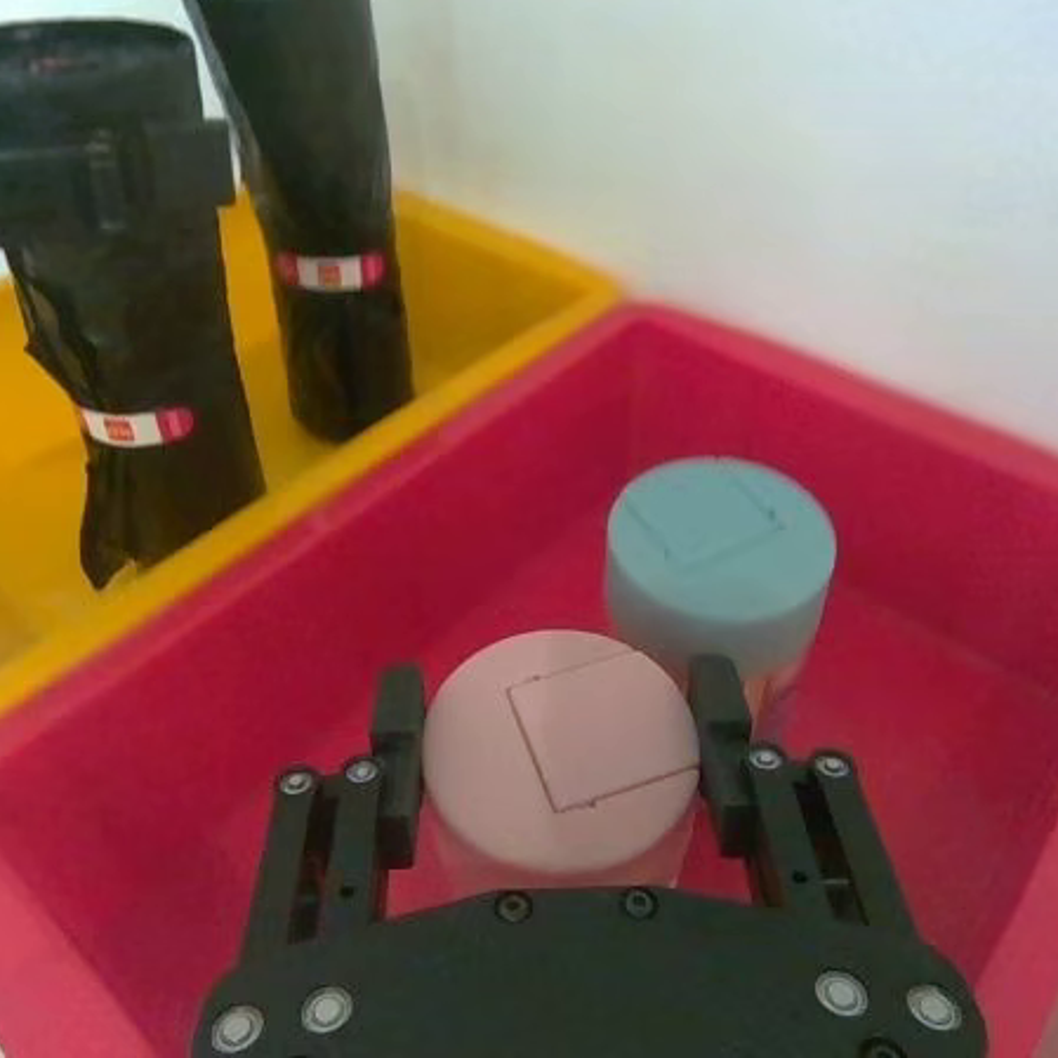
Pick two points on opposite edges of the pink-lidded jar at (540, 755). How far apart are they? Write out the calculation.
Actual size ≈ 4.5 cm
Endpoints: (425, 757), (698, 753)
Size in pixels = √((698 − 425)² + (757 − 753)²) = 273 px
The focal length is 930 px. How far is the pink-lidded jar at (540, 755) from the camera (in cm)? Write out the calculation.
Distance from the camera = focal length × actual size / size in pixels = 930 × 4.5 / 273 = 15.3 cm
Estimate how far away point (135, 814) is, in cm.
21.4
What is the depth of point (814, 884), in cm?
11.9
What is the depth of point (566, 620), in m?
0.292
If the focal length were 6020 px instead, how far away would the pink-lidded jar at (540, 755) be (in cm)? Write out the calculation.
Distance from the camera = focal length × actual size / size in pixels = 6020 × 4.5 / 273 = 99.2 cm
